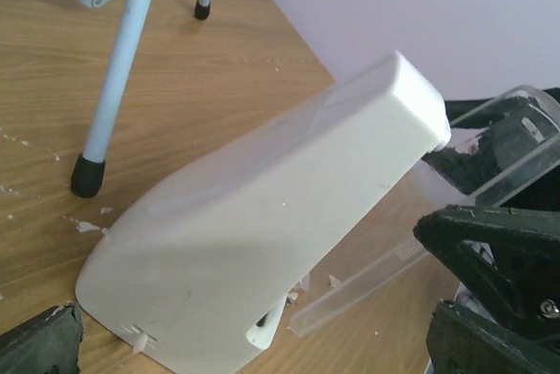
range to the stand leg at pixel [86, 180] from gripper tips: 184 mm
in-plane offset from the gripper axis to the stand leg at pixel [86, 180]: 106 mm to the left / 25 mm down
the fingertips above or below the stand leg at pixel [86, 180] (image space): below
